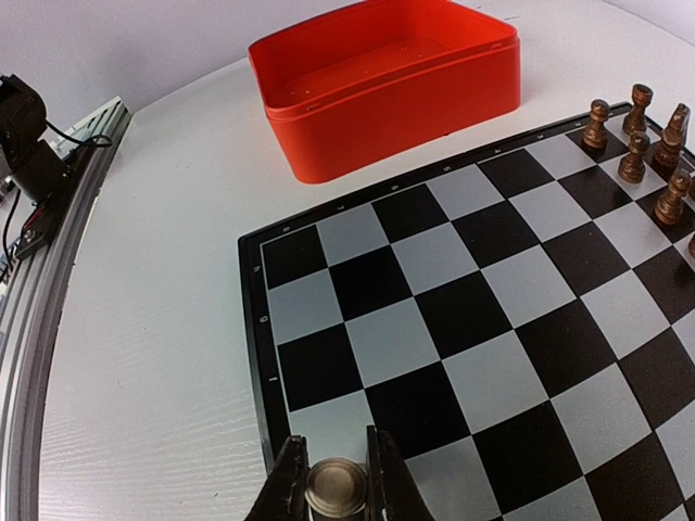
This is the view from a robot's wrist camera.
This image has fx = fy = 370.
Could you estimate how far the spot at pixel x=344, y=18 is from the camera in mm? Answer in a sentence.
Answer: It's roughly 320mm from the lens.
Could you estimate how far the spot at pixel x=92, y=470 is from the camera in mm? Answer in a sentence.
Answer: It's roughly 159mm from the lens.
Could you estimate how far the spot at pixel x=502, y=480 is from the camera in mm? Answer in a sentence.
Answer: It's roughly 103mm from the lens.
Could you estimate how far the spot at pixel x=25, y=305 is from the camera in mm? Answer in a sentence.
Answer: It's roughly 256mm from the lens.
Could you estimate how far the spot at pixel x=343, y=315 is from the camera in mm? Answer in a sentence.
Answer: It's roughly 161mm from the lens.
